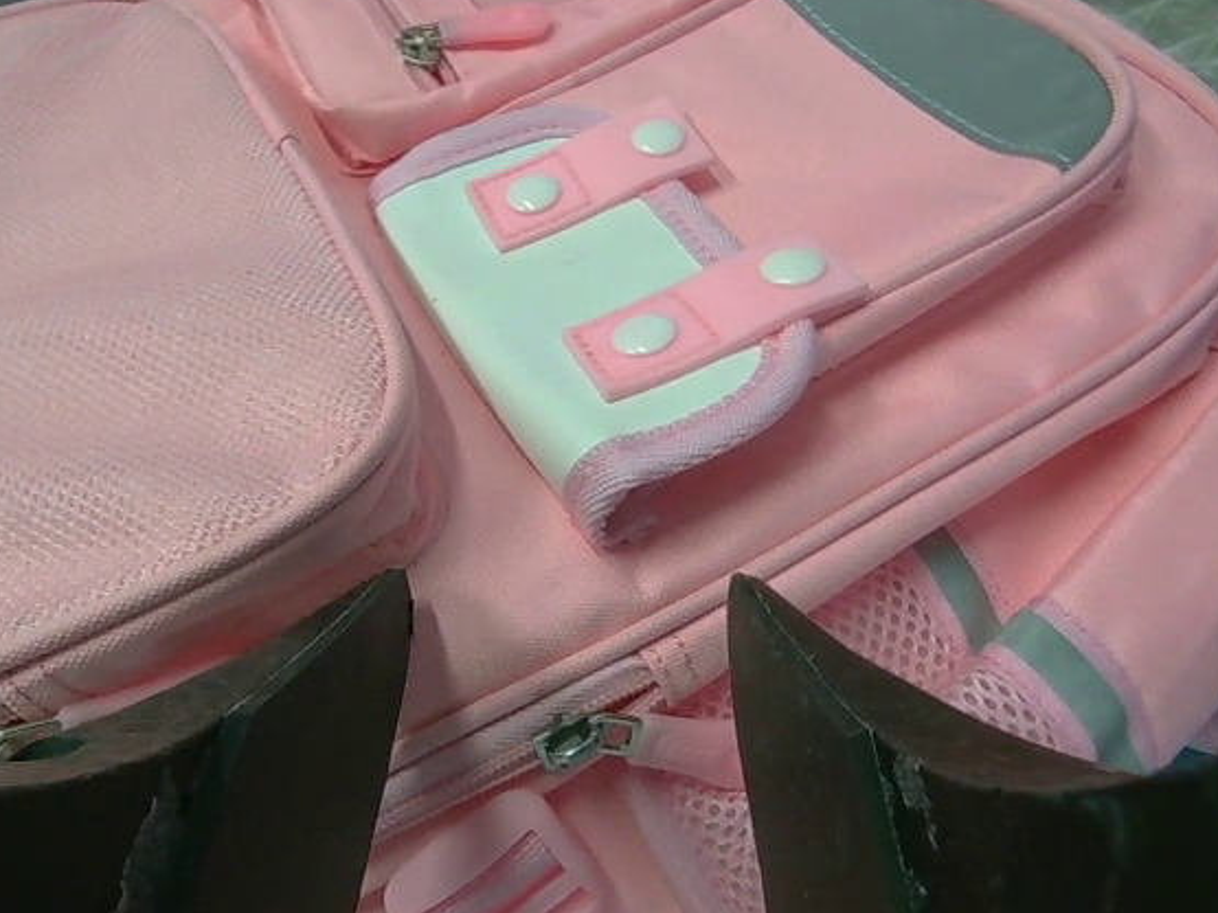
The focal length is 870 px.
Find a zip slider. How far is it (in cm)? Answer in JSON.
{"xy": [514, 23], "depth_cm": 23.7}
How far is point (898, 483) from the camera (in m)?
0.17
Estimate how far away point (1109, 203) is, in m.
0.19
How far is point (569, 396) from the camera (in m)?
0.16
